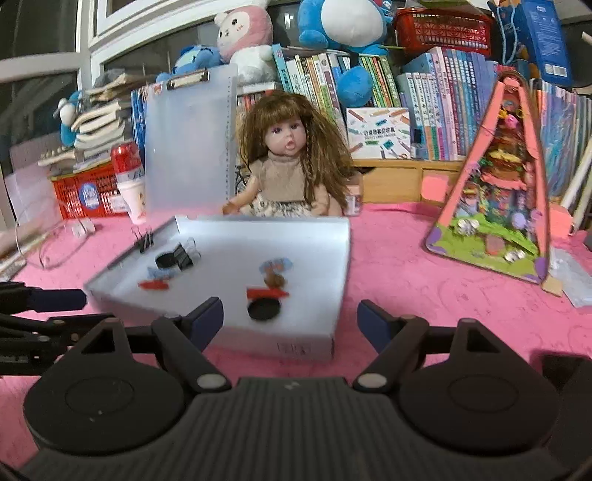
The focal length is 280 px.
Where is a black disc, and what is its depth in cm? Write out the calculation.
Position in the image: (266, 308)
Endpoints: (247, 309), (280, 309)
Size in pixels = 280 - 247 = 33 px
Actual size ≈ 3.4 cm
Depth = focal length * actual size / size in pixels = 280 * 3.4 / 33 = 28.8 cm
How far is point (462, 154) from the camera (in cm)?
46.4
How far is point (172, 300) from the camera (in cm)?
29.4
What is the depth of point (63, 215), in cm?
65.9
